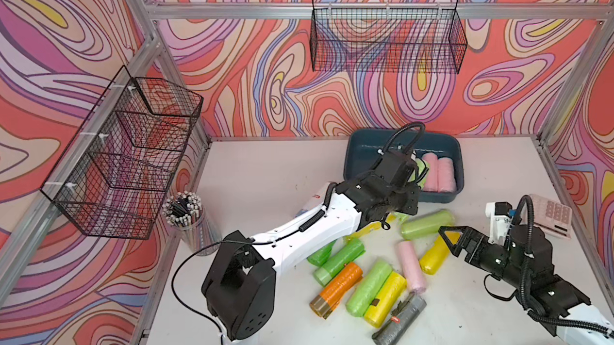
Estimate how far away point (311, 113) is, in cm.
119.0
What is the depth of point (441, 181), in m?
1.061
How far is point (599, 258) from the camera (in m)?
0.995
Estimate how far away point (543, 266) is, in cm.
60.8
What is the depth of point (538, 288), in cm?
60.9
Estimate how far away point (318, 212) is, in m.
0.545
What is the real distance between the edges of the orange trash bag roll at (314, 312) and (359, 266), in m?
0.151
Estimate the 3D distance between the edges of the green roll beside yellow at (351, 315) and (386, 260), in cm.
15.3
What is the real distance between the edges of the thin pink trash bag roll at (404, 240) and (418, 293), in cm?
13.7
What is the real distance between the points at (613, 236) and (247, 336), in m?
0.938
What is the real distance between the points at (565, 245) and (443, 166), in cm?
39.0
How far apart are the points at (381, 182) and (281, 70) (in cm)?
59.0
